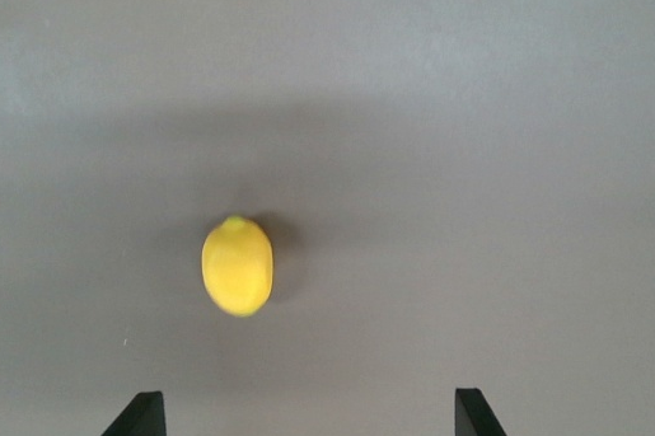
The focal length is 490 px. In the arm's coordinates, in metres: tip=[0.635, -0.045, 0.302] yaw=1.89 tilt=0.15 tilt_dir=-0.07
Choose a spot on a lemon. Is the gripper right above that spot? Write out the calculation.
Lemon: at (235, 254)
Going straight down, the gripper lands at: (345, 201)
Gap right in the picture ≈ -0.093 m
Gap up in the picture ≈ -0.035 m
Picture right, in the arm's axes = (cos(yaw), sin(yaw)) = (cos(1.89), sin(1.89)) = (-0.314, 0.949)
Picture up, in the arm's axes = (-sin(yaw), cos(yaw)) = (-0.949, -0.314)
Move = gap right × picture right + gap up × picture up = -0.093 × (-0.314, 0.949) + (-0.035) × (-0.949, -0.314) = (0.062, -0.077) m
Target = tip + move = (0.635, -0.045) + (0.062, -0.077) = (0.697, -0.122) m
Length of the move = √(0.062² + (-0.077)²) = 0.099 m
Lined up (within 0.02 m)? 0.099 ≥ 0.02, so no
